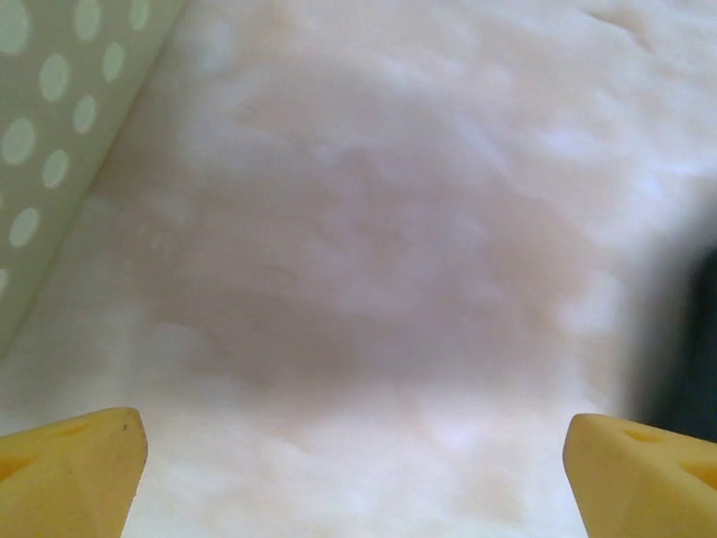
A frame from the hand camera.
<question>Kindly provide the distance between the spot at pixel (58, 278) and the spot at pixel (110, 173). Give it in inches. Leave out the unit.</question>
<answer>1.3</answer>
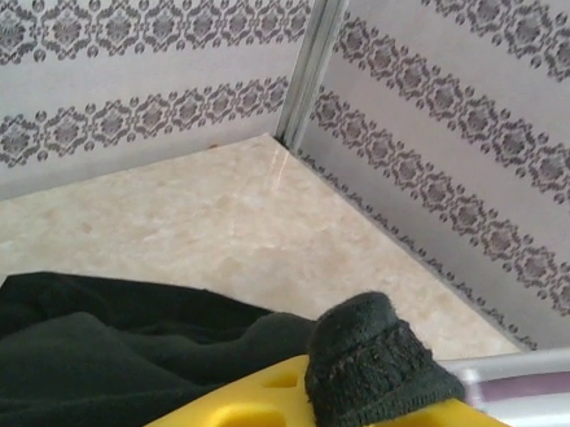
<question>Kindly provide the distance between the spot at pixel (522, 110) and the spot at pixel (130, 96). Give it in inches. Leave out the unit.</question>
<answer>20.1</answer>
